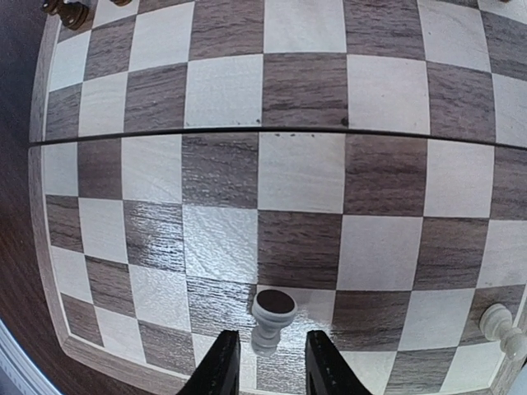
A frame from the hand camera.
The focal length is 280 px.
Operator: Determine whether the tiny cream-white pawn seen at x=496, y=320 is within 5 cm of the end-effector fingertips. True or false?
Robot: false
